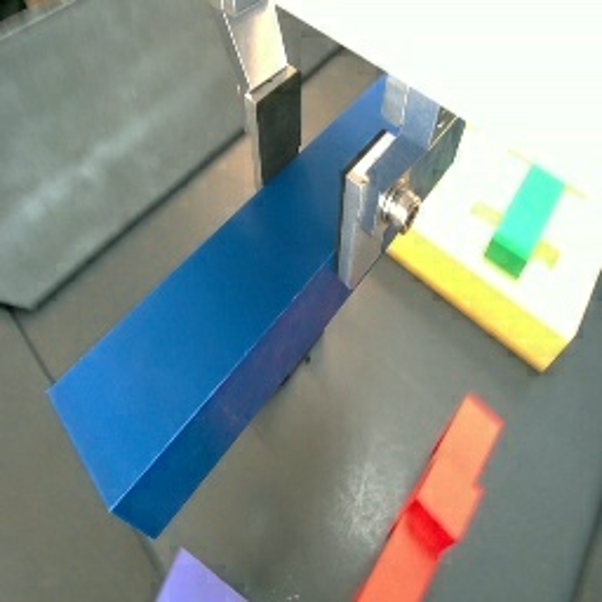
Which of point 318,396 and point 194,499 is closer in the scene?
point 194,499

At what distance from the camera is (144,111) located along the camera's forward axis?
1.599 feet

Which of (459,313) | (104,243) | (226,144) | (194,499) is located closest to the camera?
(194,499)

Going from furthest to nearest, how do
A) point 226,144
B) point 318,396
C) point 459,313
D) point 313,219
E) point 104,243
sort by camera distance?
1. point 226,144
2. point 104,243
3. point 459,313
4. point 318,396
5. point 313,219

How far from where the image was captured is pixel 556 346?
0.347m

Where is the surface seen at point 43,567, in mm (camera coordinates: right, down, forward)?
(-185, 148, 268)

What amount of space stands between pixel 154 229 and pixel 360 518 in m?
0.359

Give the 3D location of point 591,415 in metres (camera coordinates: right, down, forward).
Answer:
(0.294, 0.085, 0.359)

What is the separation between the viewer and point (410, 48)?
0.063m

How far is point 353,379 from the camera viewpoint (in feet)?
1.252

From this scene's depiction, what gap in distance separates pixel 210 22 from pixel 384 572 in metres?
0.563

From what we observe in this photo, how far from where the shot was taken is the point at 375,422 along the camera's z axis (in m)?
0.361

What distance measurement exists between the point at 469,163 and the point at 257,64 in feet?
1.292

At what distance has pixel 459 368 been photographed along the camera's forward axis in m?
0.385

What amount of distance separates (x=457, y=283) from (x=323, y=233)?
0.309 m

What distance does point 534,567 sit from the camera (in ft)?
0.997

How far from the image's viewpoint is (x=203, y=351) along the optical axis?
0.373 feet

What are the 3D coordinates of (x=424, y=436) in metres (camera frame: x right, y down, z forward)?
(0.126, 0.099, 0.354)

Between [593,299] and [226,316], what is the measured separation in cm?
47.1

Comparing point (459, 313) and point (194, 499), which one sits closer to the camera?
point (194, 499)

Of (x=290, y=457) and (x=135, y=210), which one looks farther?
(x=135, y=210)

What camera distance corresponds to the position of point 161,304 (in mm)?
121

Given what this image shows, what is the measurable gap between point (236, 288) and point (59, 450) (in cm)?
30.8
